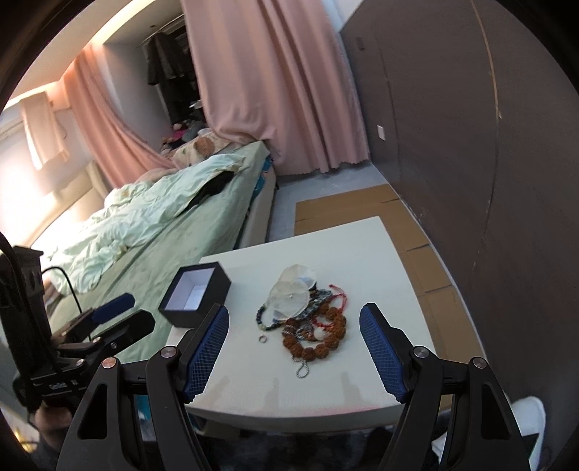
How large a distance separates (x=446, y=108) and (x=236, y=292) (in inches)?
30.96

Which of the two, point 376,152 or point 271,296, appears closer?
point 271,296

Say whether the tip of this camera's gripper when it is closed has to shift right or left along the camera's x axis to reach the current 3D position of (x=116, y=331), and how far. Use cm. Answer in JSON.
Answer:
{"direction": "left", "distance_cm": 12.2}

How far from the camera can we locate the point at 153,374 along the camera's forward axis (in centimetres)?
5.8

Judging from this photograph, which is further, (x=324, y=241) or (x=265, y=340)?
(x=324, y=241)

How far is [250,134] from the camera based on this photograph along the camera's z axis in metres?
1.532

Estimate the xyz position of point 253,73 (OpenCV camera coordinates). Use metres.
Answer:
(-0.290, -1.281, 1.233)

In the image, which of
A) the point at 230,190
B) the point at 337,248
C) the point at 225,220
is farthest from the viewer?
the point at 230,190

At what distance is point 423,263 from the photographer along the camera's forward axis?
0.832 m

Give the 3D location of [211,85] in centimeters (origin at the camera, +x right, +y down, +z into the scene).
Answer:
(-60.4, -121.2, 123.7)

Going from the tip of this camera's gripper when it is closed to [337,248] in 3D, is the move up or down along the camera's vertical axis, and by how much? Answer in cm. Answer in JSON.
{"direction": "up", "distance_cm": 3.8}

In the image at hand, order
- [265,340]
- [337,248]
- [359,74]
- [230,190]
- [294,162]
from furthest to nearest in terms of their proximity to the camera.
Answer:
[294,162]
[359,74]
[230,190]
[337,248]
[265,340]

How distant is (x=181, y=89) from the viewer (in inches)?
64.19

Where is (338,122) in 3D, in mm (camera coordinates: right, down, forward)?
(344, -958, 1469)

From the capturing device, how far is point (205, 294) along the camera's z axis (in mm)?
345

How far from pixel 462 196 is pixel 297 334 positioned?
0.669 m

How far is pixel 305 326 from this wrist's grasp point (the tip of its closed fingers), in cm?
19.5

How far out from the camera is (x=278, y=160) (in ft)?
5.534

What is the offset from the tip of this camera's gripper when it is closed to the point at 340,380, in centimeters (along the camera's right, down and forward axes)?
(5.6, 12.2, 10.4)

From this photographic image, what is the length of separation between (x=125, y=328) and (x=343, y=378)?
0.236 m

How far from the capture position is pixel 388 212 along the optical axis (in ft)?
3.820

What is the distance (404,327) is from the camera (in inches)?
10.02

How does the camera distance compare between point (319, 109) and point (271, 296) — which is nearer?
point (271, 296)

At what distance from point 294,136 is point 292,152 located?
0.454 feet

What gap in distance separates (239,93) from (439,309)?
175.5 cm

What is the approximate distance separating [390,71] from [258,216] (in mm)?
980

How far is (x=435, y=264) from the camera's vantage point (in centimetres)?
80.2
